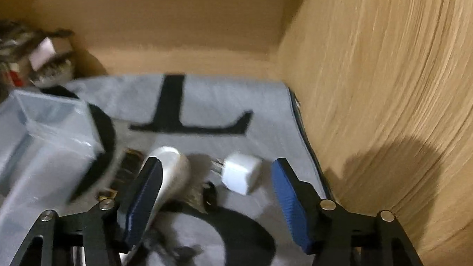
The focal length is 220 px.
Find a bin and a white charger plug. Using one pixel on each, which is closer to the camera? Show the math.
Bin: at (36, 143), depth ≈ 24.0 cm
White charger plug: at (242, 171), depth ≈ 19.8 cm
Depths: 19.8 < 24.0
Answer: white charger plug
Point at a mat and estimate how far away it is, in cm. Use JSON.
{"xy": [222, 95], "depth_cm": 34.5}
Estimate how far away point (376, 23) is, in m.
0.134
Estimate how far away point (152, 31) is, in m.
0.380
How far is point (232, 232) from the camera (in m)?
0.181
